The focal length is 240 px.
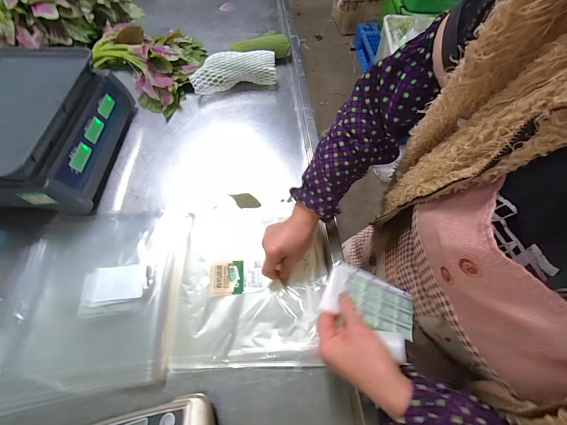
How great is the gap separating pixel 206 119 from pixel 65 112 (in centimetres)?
26.7

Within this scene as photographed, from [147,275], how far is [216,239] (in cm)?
12.6

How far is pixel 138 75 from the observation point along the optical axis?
657 mm

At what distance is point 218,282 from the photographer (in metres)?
0.423

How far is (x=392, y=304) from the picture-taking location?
35.1 centimetres

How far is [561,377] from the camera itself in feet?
0.543

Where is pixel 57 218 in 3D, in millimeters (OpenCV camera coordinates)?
(-451, 12, 484)

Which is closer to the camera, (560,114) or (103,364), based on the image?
(560,114)

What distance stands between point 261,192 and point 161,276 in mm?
241

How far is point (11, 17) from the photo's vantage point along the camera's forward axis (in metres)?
0.650

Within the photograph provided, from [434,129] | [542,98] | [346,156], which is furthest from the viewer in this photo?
[346,156]

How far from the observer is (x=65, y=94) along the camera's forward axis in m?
0.462

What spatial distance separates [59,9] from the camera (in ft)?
2.136

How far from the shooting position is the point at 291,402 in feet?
1.176

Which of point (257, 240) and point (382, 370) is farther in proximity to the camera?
point (257, 240)

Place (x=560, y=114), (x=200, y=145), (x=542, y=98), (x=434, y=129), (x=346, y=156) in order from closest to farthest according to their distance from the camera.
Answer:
1. (x=560, y=114)
2. (x=542, y=98)
3. (x=434, y=129)
4. (x=346, y=156)
5. (x=200, y=145)

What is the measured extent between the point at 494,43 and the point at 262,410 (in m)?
0.476

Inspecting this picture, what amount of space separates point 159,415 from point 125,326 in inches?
5.50

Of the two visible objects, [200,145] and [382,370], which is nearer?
[382,370]

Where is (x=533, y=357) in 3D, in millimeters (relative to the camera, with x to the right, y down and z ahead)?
(182, 106, 177)

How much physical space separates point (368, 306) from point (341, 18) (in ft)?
8.089

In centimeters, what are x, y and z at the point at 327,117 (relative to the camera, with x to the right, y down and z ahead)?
(30.9, -67.3, 172.1)

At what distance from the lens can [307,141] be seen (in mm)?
573
